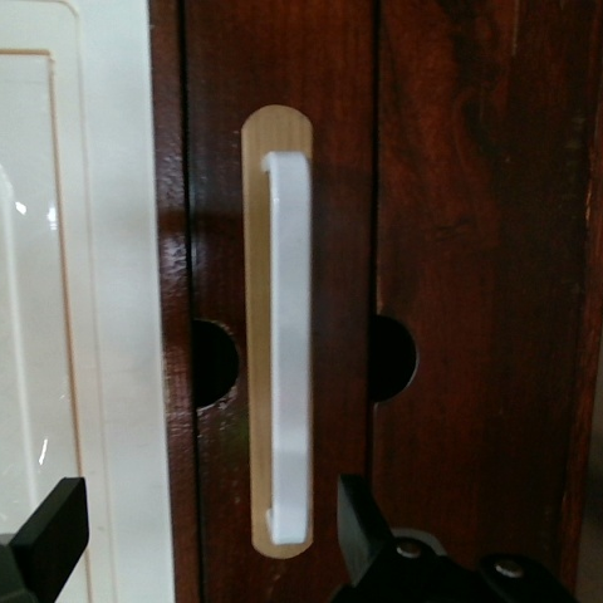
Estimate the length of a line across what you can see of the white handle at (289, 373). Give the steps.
True size ≈ 15.7 cm
Edge pixels: (286, 152), (292, 543)
Size in the image = √((292 - 286)² + (543 - 152)²) = 391 px
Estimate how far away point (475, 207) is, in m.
0.211
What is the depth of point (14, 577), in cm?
9.7
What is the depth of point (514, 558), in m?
0.098
